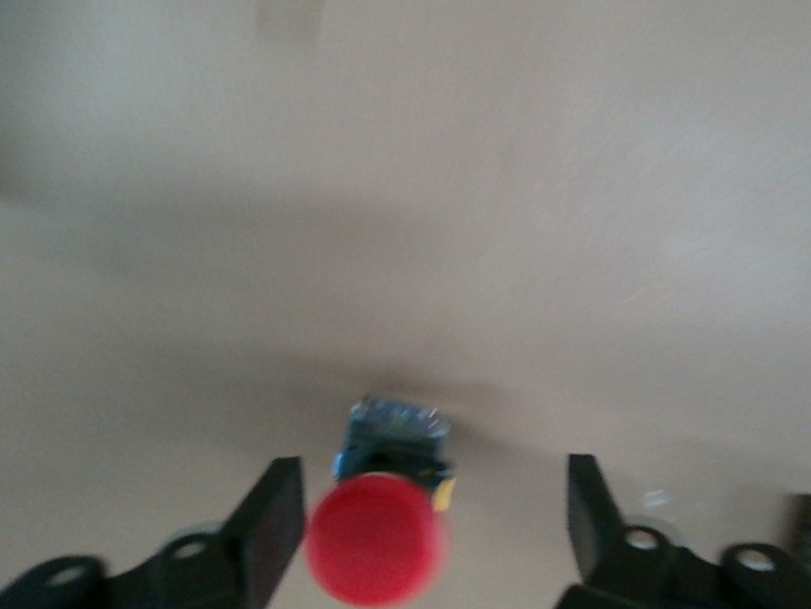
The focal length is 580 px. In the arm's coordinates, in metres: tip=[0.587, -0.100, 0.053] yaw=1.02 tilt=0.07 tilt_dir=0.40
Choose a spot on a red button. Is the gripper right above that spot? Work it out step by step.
Red button: at (375, 539)
Spot straight below the gripper: (436, 460)
Error right in the image: about -0.016 m
Error up in the image: about -0.009 m
Image right, in the arm's axes = (cos(yaw), sin(yaw)) = (cos(1.02), sin(1.02)) = (0.523, 0.852)
Image up, in the arm's axes = (-sin(yaw), cos(yaw)) = (-0.852, 0.523)
Move = error right * image right + error up * image up = -0.016 * (0.523, 0.852) + (-0.009) * (-0.852, 0.523) = (-0.001, -0.018) m
New position = tip + move = (0.587, -0.100) + (-0.001, -0.018) = (0.586, -0.118) m
Distance to move = sqrt((-0.001)^2 + (-0.018)^2) = 0.018 m
Lined up (within 0.02 m)? 0.018 < 0.02, so yes
